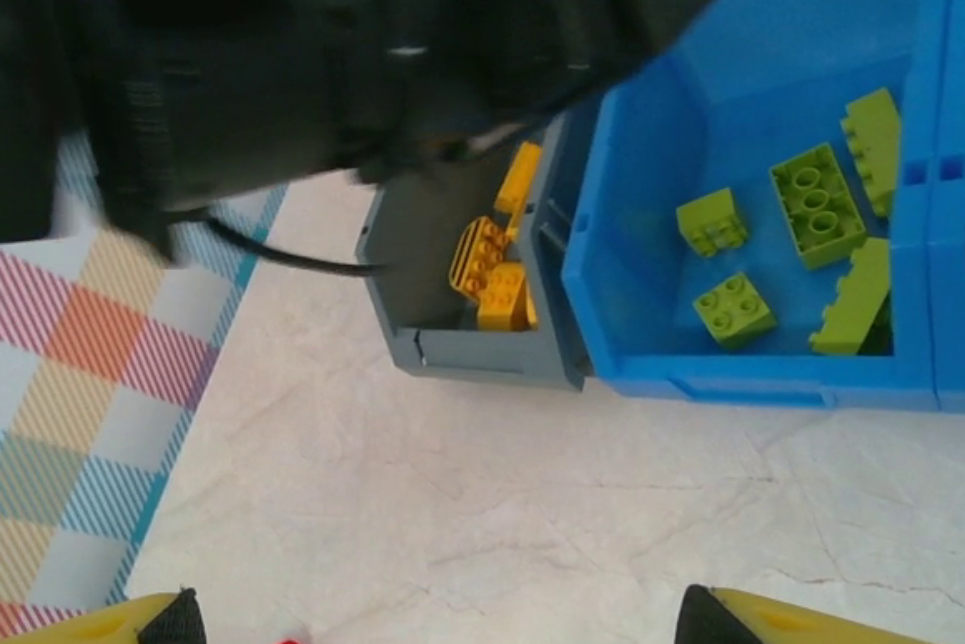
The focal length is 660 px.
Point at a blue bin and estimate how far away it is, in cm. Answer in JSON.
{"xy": [752, 92], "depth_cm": 42.6}
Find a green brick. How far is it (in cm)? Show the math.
Pixel: (732, 310)
Edge pixels: (718, 287), (752, 340)
Size in the image = sqrt((752 - 718)^2 + (340 - 287)^2) = 63 px
Real size: about 3.6 cm
Distance from the camera = focal length * real size / size in the image = 660 * 3.6 / 63 = 37.7 cm
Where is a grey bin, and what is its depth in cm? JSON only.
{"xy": [420, 218], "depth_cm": 49.1}
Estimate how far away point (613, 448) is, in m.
0.406
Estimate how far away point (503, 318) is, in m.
0.477
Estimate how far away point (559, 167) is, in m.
0.373
